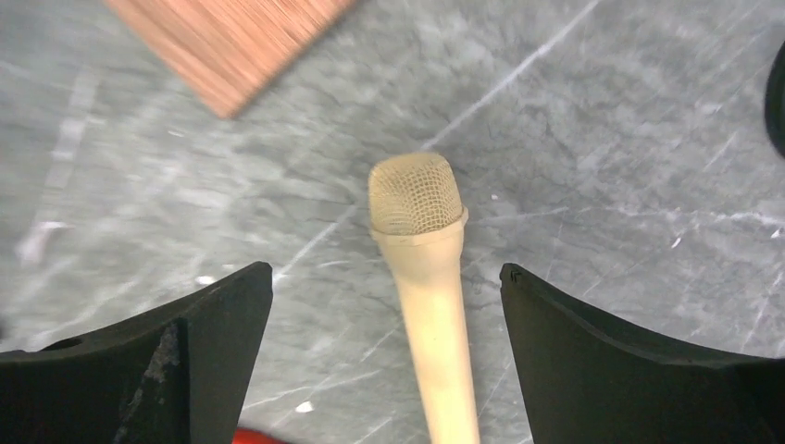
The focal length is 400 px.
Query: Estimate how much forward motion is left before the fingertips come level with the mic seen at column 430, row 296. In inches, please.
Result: 0.8 in.
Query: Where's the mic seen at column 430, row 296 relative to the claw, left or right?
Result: Right.
